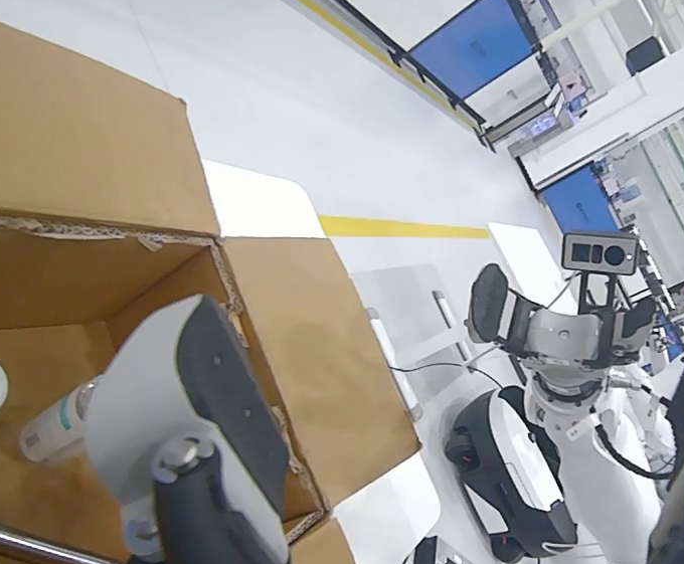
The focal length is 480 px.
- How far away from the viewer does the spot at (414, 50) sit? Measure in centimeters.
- Maybe 392.5 cm.
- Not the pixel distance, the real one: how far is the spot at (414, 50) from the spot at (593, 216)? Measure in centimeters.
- That's roughly 352.8 cm.
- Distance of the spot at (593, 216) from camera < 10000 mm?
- Yes.
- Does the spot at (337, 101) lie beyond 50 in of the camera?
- Yes.
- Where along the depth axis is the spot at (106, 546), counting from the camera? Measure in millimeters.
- The spot at (106, 546) sits about 399 mm away.
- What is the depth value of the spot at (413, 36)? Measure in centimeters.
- It's roughly 381.0 cm from the lens.
